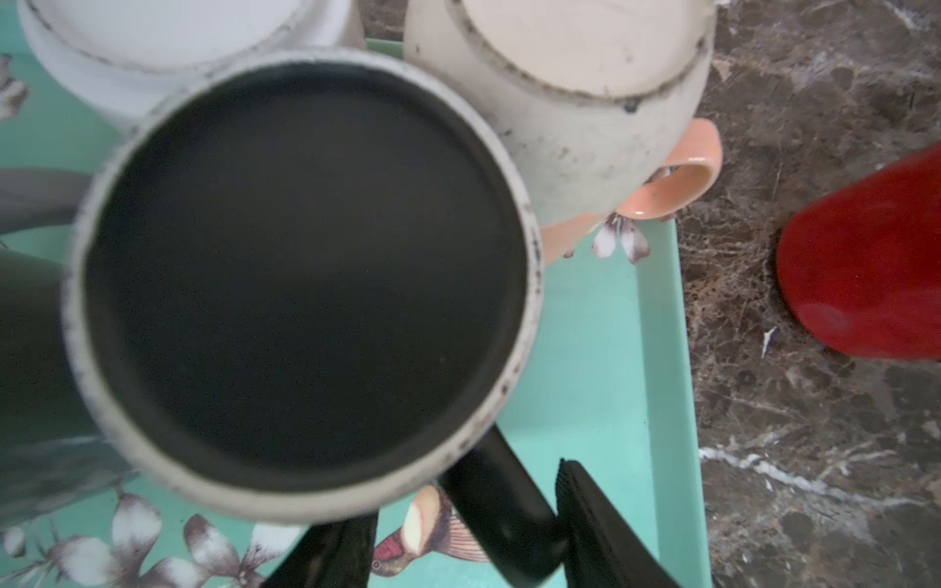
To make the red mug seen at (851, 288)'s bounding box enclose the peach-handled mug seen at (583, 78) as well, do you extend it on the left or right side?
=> left
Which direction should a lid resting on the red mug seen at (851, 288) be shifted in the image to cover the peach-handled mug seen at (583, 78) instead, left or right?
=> left
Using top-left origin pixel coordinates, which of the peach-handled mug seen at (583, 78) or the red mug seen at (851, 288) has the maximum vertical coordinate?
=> the red mug
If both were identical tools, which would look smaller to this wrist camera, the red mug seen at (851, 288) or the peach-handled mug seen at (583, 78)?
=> the red mug
